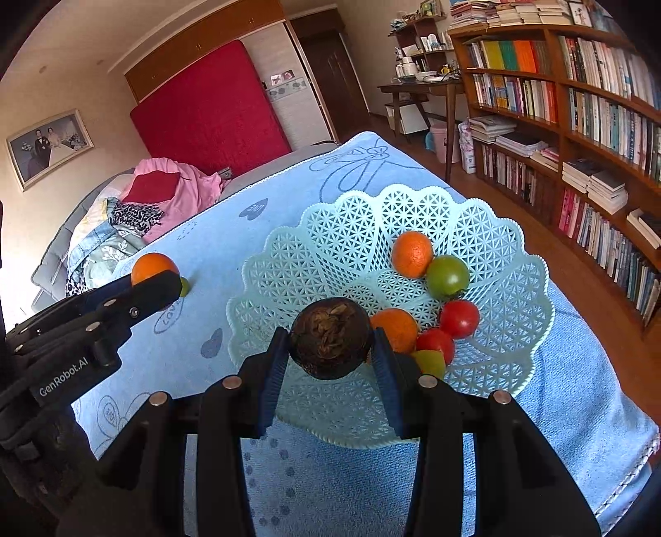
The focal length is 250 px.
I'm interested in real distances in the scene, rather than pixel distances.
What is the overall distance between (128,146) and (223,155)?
1355 millimetres

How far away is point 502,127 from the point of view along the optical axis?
45.30 inches

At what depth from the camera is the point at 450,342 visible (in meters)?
0.140

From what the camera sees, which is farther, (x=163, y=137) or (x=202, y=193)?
(x=163, y=137)

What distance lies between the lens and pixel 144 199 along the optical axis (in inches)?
56.45

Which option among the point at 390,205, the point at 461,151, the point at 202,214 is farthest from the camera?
the point at 461,151

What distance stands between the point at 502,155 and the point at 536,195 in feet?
1.216

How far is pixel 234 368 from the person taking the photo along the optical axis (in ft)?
0.708

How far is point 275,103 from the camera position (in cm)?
276.9

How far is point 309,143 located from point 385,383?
356.6cm

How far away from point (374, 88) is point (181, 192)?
385.5 centimetres

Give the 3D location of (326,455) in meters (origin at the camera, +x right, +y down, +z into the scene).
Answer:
(-0.001, 0.121, 0.134)

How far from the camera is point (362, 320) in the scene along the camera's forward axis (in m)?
0.116

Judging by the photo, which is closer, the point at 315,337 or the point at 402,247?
the point at 315,337

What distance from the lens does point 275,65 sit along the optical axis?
2.466 m

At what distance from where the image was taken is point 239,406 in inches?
2.69

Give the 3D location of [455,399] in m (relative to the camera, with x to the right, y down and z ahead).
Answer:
(0.040, 0.040, 0.065)

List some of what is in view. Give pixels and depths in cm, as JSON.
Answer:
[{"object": "basket", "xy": [331, 231], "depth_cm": 24.0}, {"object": "dark brown round fruit", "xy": [329, 340], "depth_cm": 10.8}, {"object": "green tomato", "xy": [447, 276], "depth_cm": 17.0}]
